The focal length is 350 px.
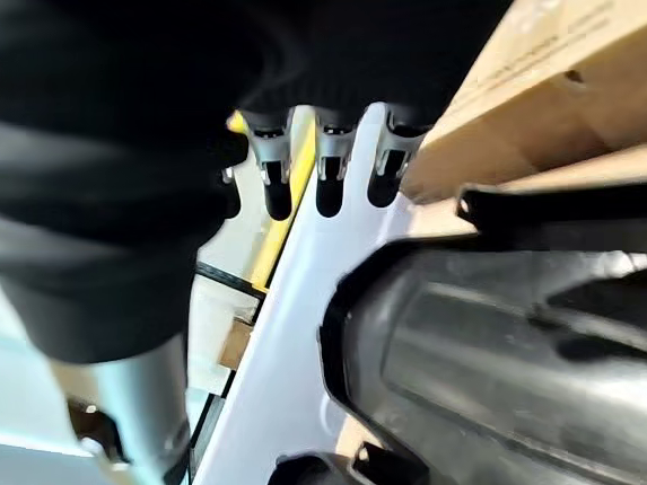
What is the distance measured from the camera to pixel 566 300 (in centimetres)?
16.2

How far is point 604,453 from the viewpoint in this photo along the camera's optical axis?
0.126 meters

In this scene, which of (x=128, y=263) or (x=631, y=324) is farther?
(x=631, y=324)

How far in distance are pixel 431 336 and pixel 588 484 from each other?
0.309 feet

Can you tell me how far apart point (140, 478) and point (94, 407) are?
0.029 metres

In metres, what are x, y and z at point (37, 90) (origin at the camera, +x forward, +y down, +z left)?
(0.041, -0.018, 0.033)

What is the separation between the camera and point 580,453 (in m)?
0.131

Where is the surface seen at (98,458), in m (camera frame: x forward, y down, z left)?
(0.077, 0.051, 0.052)

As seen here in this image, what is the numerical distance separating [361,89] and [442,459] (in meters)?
0.168

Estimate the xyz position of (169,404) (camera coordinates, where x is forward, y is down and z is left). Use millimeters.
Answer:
(77, 37, 35)

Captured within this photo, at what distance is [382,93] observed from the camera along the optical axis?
83mm

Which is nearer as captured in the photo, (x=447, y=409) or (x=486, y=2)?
(x=486, y=2)

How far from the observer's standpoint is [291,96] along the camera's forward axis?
7.9 cm

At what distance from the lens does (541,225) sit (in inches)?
7.31

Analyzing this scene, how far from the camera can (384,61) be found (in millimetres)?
72

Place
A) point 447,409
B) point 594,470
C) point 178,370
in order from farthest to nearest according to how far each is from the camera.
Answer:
point 447,409
point 594,470
point 178,370

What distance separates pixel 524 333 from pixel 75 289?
0.585 feet

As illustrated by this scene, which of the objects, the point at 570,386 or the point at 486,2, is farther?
the point at 570,386

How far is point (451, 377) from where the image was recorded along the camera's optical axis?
0.187 meters

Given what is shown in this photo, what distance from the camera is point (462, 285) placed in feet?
0.690

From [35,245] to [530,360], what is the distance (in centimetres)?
18.1

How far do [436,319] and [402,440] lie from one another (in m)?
0.069

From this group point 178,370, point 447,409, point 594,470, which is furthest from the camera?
point 447,409
